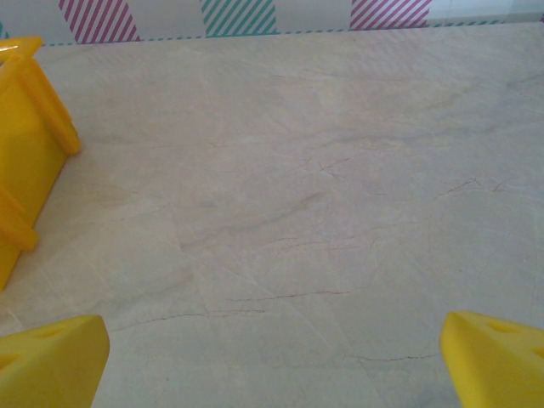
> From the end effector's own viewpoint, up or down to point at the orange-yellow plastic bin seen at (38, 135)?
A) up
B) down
A) up
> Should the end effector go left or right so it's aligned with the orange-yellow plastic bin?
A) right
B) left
B) left
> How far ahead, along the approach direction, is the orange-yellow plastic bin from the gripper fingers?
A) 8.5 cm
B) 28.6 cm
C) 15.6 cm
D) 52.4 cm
C) 15.6 cm
